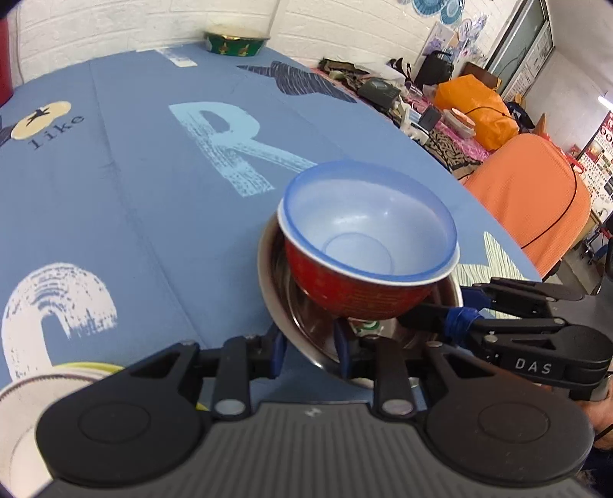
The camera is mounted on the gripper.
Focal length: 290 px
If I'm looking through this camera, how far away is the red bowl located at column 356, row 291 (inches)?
about 5.0in

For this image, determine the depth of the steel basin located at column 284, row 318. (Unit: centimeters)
about 13.5cm

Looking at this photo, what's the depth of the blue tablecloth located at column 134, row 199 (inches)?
about 8.0in

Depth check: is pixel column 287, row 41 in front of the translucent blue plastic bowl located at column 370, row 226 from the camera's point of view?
no

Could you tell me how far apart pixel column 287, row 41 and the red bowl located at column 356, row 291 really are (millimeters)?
about 885mm

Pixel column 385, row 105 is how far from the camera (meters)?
about 0.743m

